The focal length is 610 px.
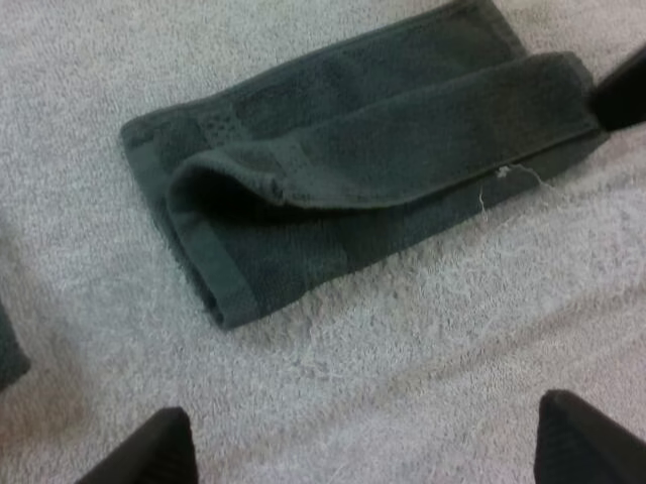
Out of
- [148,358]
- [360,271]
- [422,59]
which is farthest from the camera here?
[422,59]

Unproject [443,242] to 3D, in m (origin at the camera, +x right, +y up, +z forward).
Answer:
(0.064, 0.006, 0.364)

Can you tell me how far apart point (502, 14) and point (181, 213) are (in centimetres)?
27.2

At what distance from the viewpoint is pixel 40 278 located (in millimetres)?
290

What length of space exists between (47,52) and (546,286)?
31.1cm

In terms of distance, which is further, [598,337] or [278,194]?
[598,337]

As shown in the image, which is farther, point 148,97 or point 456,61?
point 456,61

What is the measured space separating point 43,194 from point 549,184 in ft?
0.985

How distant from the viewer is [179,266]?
31.2 cm

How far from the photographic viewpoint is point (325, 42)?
38.6 cm

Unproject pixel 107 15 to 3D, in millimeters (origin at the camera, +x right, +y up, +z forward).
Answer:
(-128, 132, 345)

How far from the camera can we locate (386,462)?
311mm

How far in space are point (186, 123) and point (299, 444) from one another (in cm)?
18.0

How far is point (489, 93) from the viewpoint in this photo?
0.394 metres

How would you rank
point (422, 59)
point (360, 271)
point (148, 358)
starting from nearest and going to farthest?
point (148, 358), point (360, 271), point (422, 59)

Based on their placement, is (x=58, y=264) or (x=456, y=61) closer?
(x=58, y=264)

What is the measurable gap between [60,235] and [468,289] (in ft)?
0.725

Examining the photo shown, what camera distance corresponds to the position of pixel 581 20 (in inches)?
18.36

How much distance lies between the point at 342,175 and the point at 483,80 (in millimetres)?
122

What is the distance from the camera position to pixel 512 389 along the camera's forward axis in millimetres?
346

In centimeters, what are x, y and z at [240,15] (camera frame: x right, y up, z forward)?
(-5.8, 14.3, 37.3)

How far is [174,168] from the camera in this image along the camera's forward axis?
324 millimetres

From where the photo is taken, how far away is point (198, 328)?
0.304m
